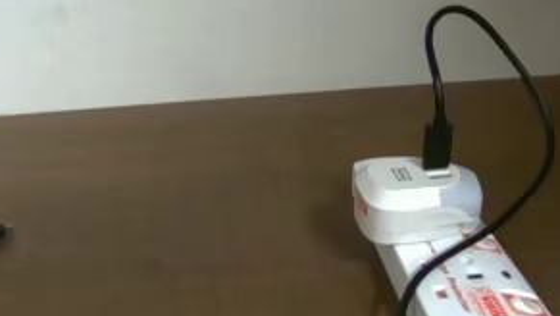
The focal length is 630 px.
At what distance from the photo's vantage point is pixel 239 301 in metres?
0.36

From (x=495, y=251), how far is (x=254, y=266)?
0.14 metres

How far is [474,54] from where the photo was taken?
2.135ft

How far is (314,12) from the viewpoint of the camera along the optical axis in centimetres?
60.2

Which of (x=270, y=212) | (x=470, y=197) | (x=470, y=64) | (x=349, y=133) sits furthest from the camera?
(x=470, y=64)

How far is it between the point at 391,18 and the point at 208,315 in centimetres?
37.7

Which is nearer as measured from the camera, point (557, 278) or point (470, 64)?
point (557, 278)

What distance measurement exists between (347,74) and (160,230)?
0.956 ft

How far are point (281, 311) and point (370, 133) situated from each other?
0.24 meters

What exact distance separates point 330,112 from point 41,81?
279mm

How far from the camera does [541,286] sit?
380 millimetres

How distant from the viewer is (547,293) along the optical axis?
0.37 m

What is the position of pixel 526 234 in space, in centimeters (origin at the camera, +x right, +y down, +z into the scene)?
(15.9, 5.0, 42.6)

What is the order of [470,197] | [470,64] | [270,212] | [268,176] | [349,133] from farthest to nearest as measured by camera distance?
[470,64] > [349,133] > [268,176] > [270,212] > [470,197]

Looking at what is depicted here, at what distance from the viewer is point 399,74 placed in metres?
0.65

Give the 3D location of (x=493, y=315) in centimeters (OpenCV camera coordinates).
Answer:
(10.4, 7.7, 31.8)

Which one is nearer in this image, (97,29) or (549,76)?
(97,29)

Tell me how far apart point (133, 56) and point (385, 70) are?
9.86 inches

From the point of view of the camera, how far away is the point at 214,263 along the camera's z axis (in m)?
0.40

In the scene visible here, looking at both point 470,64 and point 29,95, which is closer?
point 29,95

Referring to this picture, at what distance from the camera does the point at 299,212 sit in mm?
446

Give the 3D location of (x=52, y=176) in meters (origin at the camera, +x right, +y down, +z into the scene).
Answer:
(-0.184, 0.015, 0.490)

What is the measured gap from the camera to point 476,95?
24.93 inches
